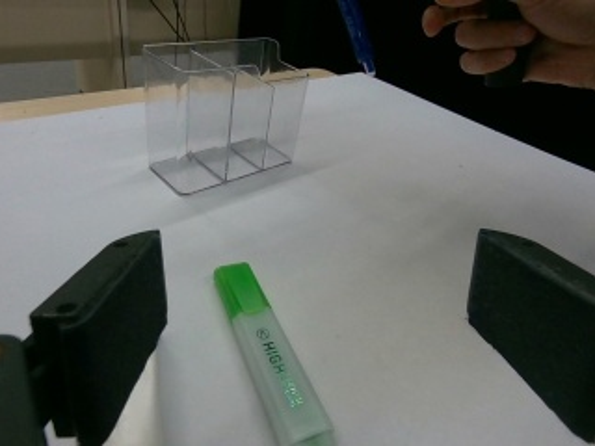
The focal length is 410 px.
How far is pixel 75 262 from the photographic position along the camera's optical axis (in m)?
0.250

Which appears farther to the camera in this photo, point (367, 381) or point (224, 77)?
point (224, 77)

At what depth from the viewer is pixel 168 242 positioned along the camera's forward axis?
0.281 m

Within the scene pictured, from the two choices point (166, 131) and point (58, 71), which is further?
point (58, 71)

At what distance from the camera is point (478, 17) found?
26.3 cm

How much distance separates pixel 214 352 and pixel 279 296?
5.8 cm

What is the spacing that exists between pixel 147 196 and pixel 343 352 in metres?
0.195

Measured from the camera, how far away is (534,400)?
0.228m

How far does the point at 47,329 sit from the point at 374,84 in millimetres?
668

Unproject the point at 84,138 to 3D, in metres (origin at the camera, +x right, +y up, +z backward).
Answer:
(-0.200, 0.080, -0.373)

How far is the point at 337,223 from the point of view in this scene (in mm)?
332

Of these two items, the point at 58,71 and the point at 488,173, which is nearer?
the point at 488,173

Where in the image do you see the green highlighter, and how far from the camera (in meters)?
[270, 363], 0.202 meters

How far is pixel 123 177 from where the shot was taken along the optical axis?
333 millimetres

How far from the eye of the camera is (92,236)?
0.891 feet

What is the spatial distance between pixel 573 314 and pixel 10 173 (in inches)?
14.53

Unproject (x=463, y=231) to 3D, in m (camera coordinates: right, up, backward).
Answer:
(0.145, -0.007, -0.355)

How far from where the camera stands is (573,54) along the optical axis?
0.254 meters
